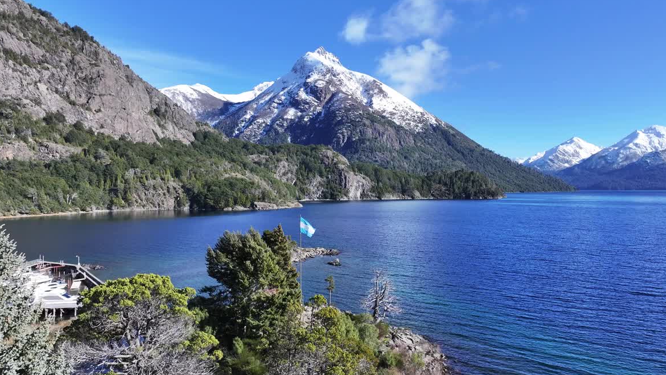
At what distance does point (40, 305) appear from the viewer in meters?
15.6

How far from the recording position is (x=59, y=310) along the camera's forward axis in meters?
47.6

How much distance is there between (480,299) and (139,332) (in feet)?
143

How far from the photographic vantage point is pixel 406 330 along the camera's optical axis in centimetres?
4383

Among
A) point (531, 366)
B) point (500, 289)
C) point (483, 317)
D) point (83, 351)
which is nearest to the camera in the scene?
point (83, 351)

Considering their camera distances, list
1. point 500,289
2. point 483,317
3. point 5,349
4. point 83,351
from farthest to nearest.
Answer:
1. point 500,289
2. point 483,317
3. point 83,351
4. point 5,349

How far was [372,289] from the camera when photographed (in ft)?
193

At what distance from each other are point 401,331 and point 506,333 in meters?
10.9

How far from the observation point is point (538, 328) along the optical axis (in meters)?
43.2

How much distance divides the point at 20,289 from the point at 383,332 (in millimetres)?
33525

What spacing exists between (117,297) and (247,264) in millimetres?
15331

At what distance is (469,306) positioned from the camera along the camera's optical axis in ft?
167

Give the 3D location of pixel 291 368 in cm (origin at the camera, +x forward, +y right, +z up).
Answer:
(2136, -222, -977)

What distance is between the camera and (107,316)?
2364 centimetres

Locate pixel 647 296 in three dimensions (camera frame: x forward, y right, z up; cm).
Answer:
(5222, 4126, -1438)

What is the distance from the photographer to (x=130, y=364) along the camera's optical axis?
23457 mm

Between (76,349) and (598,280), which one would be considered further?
(598,280)

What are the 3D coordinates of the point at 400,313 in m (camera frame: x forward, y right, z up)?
(49.49, 8.36, -15.70)

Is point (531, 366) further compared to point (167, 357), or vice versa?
point (531, 366)

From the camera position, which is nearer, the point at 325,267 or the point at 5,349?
the point at 5,349

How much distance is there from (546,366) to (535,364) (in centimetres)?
86

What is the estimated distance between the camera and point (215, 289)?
45.9 meters

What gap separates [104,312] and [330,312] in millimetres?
13492
